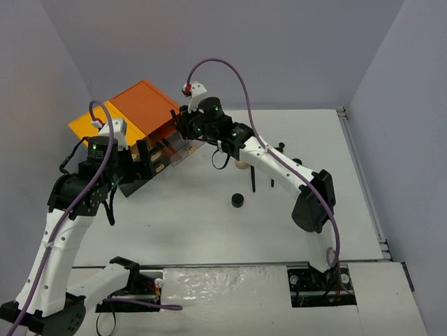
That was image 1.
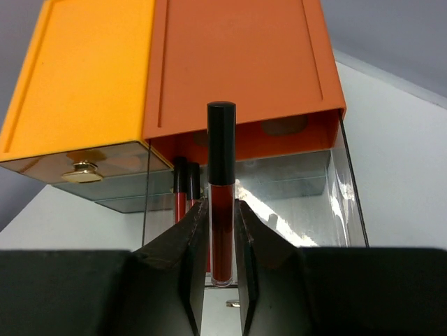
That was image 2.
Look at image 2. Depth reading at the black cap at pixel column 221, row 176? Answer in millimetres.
129 millimeters

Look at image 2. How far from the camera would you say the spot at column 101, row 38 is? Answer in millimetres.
297 millimeters

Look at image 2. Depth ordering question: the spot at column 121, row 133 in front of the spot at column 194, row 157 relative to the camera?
yes

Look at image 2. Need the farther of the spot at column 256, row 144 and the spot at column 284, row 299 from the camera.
the spot at column 256, row 144

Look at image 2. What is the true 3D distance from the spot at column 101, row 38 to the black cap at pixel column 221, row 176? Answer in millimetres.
257 millimeters

